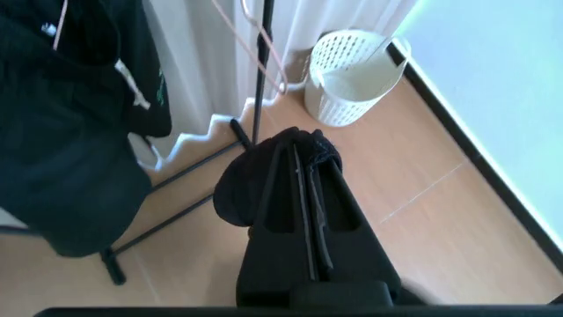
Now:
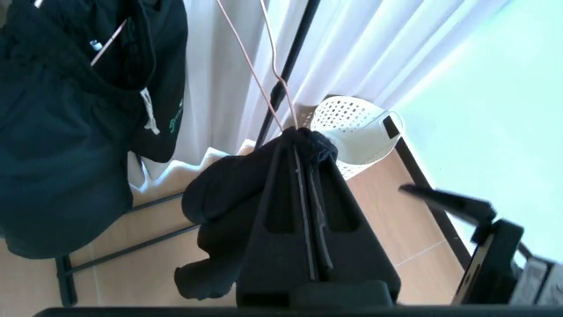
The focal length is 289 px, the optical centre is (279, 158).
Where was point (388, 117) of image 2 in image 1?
[391, 44]
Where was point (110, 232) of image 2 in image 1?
[138, 213]
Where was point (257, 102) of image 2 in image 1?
[248, 56]
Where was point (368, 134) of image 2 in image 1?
[372, 66]
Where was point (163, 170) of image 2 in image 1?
[171, 146]
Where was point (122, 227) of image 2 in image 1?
[148, 207]
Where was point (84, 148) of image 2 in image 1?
[79, 140]
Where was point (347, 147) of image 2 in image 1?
[352, 85]
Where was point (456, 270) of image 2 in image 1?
[483, 189]
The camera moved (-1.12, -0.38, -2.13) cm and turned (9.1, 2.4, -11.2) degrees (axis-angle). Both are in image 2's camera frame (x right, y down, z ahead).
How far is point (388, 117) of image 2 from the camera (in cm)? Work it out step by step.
Same point in image 1: (391, 44)
Lens distortion: small
With the camera's turn undone = (391, 44) rotated by (-9.1, -2.4, 11.2) degrees = (387, 116)
Disparity in x = 387 - 388 = -1 px, too small to triangulate
Depth by eye ≈ 180.4 cm
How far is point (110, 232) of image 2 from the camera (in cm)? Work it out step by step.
Same point in image 1: (138, 213)
Lens distortion: small
With the camera's turn undone = (138, 213) rotated by (-9.1, -2.4, 11.2) degrees = (104, 232)
Disparity in x = 104 - 110 = -6 px, too small to triangulate
Depth by eye ≈ 122.8 cm
